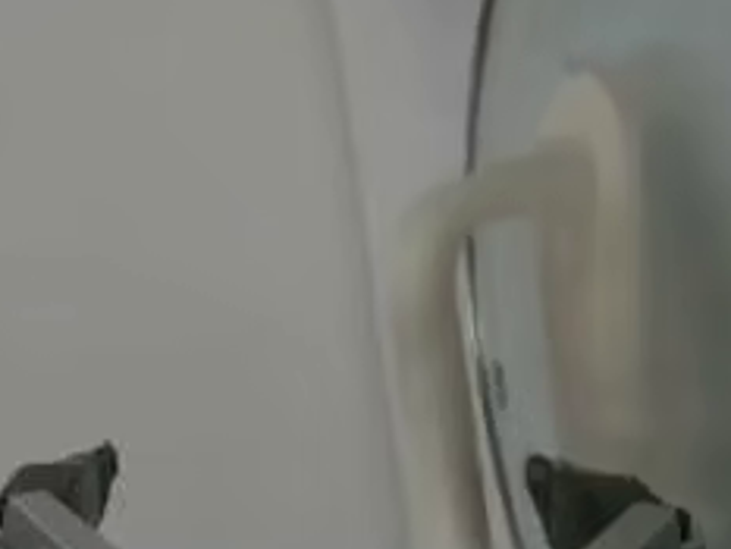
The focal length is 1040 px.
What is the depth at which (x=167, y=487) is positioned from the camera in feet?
1.75

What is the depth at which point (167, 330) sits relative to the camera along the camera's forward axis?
1.760ft

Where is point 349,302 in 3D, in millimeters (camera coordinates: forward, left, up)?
(552, 10, -14)

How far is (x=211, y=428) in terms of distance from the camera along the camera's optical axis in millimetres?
541

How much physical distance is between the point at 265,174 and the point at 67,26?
0.13m

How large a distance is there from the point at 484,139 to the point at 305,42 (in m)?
0.22

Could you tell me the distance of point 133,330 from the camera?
0.53 metres

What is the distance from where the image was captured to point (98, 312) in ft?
1.73

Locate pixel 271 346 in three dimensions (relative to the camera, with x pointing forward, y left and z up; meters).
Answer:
(0.548, 0.051, -0.038)

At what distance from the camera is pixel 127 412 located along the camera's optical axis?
0.53 m

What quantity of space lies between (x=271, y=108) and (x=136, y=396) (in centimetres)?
16.7

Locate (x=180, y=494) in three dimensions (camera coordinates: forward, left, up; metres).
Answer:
(0.537, 0.097, -0.113)

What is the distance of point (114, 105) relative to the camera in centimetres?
53.1

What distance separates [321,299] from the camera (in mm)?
551

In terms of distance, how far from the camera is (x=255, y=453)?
0.55 metres
